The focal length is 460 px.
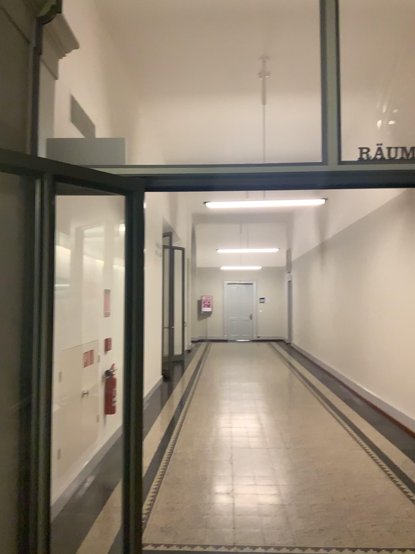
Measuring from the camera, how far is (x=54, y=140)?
2.02m

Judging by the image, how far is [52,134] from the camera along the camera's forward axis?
2428mm

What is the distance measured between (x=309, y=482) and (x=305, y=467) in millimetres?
328

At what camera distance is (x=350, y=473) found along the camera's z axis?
4.16 m

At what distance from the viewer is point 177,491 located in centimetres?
383

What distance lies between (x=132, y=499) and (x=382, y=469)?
131 inches

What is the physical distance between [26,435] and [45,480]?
0.32 m

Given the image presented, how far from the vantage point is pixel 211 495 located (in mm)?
3750

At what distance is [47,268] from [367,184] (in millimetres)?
1351

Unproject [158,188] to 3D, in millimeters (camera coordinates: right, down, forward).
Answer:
(-206, -348, 1936)

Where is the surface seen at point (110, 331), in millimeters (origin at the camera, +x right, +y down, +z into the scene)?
(-402, 251, 1915)

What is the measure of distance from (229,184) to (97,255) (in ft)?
2.11

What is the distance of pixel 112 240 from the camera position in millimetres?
1864

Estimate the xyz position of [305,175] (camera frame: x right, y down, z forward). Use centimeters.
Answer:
(42, -41, 199)

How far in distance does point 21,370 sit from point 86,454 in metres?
0.43

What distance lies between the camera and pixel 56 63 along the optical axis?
7.66 feet

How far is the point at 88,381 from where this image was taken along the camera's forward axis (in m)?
1.74

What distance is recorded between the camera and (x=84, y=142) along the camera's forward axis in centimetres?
209
